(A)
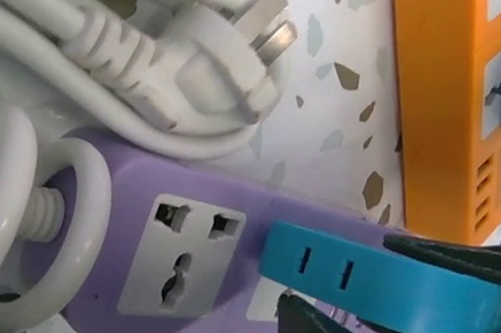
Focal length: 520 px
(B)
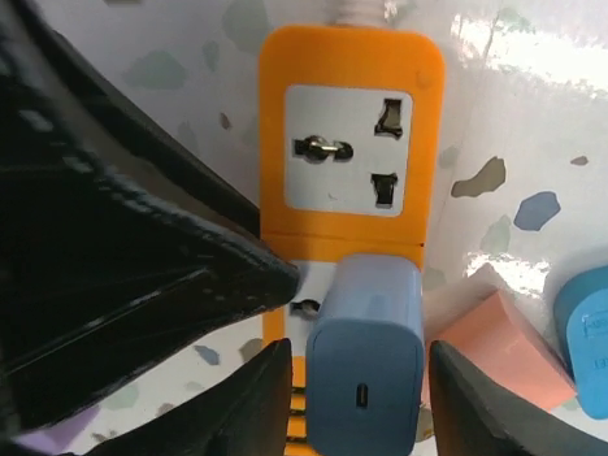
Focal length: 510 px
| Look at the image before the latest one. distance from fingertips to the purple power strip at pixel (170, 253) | 22 millimeters |
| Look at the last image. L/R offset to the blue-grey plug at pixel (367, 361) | right 2 millimeters |
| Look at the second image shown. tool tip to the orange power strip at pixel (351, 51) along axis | 46 millimeters |
